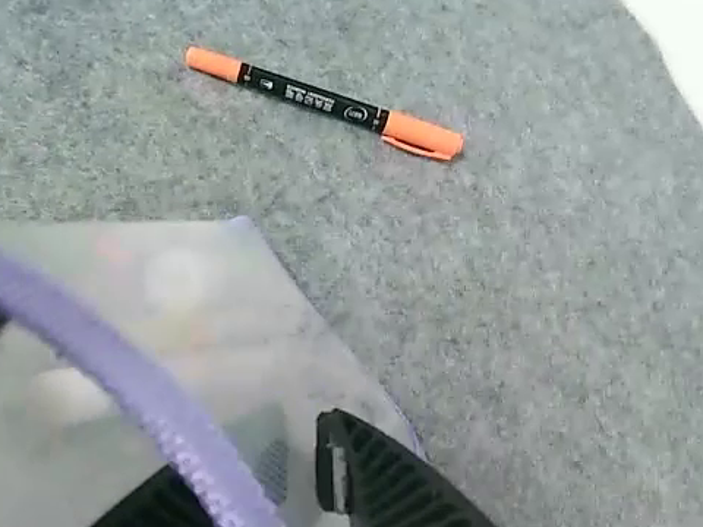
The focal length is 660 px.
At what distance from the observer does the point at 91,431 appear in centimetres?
23.1

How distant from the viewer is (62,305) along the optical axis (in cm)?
8.3

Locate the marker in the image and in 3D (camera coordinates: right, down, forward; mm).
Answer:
(324, 100), at (-13, -79, 325)

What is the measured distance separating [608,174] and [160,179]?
9.41 inches

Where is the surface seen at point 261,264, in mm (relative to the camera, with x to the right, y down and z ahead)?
(-38, 0, 281)

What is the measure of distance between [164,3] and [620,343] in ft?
0.921

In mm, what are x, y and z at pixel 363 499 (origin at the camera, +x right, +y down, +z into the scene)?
(2, 37, 103)

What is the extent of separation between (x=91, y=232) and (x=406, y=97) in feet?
0.571

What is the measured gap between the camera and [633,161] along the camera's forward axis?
1.244 feet

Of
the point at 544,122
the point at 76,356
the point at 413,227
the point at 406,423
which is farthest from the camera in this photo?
the point at 544,122

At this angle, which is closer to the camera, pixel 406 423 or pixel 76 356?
pixel 76 356

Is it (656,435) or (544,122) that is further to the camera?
(544,122)

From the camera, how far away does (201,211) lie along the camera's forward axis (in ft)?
0.969

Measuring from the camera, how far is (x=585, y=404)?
1.027ft

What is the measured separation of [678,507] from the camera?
0.307 m

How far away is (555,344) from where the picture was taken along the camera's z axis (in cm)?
32.1

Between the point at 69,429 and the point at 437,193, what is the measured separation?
20.0cm

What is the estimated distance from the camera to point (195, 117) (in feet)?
1.025
